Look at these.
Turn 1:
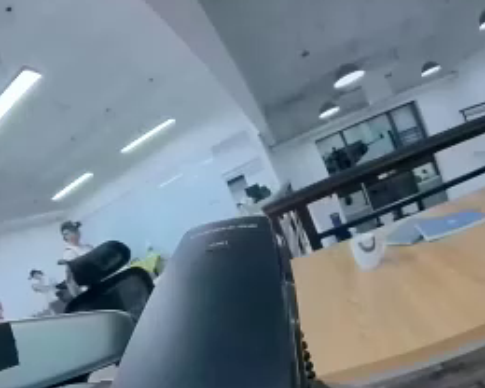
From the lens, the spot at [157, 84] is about 4.62 m away.
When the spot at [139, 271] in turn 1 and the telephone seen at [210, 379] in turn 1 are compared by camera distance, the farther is the spot at [139, 271] in turn 1.
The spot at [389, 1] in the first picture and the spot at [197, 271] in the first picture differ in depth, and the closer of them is the spot at [197, 271] in the first picture.
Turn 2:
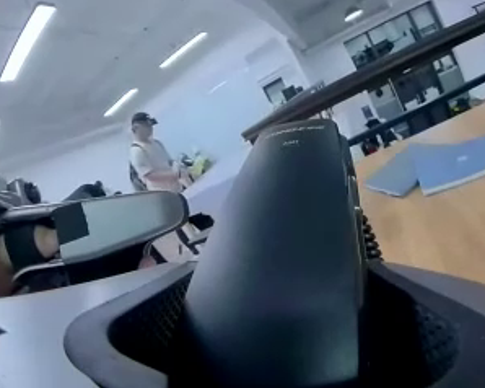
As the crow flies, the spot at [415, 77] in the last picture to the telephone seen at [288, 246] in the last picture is 7.39 m.
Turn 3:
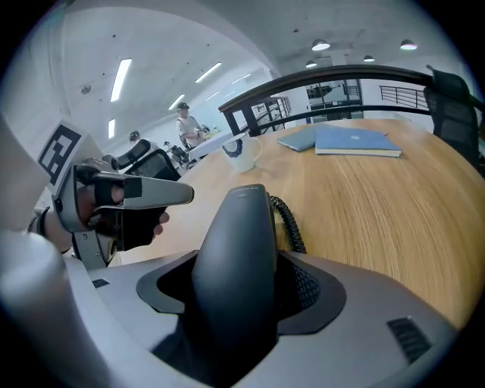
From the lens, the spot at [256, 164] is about 0.33 m away.
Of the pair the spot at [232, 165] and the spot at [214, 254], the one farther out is the spot at [232, 165].
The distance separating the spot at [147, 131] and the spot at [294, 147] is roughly 5.96 m.
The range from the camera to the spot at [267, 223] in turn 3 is 0.10 m.
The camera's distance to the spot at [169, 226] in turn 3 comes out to 0.27 m.
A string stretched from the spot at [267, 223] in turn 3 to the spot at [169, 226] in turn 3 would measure 0.27 m.
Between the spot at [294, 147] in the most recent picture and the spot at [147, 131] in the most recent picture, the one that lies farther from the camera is the spot at [147, 131] in the most recent picture.
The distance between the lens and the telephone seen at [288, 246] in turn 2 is 0.10 m.
